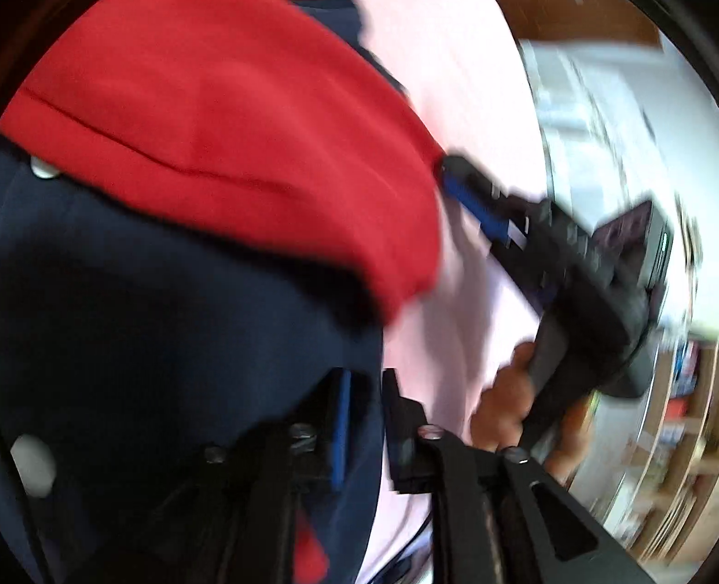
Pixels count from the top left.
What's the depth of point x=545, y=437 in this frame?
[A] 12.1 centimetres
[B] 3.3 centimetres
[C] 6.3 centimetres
A
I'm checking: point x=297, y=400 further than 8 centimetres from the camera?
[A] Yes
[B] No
A
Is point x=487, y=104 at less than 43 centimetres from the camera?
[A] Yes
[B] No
A
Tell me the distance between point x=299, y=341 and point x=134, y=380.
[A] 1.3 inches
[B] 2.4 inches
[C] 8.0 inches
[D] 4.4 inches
B
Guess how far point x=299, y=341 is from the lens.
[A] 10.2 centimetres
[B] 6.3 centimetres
A
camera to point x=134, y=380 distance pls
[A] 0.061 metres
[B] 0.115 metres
A
